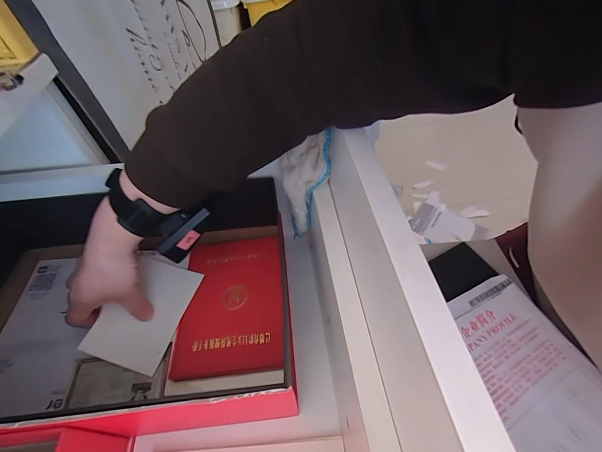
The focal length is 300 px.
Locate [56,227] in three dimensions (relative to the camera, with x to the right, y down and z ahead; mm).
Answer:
(-305, 2, 370)

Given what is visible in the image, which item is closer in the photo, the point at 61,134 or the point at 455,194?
the point at 61,134

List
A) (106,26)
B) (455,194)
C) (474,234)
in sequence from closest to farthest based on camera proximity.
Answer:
(106,26) → (474,234) → (455,194)

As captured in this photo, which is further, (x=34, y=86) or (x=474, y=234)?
(x=474, y=234)

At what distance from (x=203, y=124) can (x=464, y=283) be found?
0.297 metres

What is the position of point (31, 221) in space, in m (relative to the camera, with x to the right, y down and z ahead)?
(-0.325, -0.005, 0.357)

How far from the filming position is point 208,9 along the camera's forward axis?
1023 millimetres

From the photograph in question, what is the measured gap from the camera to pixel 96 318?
0.341 metres

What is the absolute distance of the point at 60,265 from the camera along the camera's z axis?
1.329ft

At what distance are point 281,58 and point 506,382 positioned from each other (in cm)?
31.8

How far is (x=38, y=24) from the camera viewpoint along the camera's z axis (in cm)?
28.8

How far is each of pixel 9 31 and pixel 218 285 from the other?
0.992 feet

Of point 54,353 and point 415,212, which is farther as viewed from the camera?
point 415,212

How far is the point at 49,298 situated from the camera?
37.9 cm

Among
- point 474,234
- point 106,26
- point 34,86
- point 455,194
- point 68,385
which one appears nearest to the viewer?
point 34,86

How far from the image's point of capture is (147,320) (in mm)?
349

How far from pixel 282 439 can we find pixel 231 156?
0.915ft

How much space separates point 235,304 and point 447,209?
812mm

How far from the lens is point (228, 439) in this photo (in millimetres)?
295

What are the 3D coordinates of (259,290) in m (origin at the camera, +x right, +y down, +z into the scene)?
(-0.052, 0.081, 0.373)

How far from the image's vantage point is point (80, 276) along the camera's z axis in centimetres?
29.5

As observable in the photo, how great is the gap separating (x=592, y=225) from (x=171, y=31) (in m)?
0.776

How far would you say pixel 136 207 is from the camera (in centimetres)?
26.1
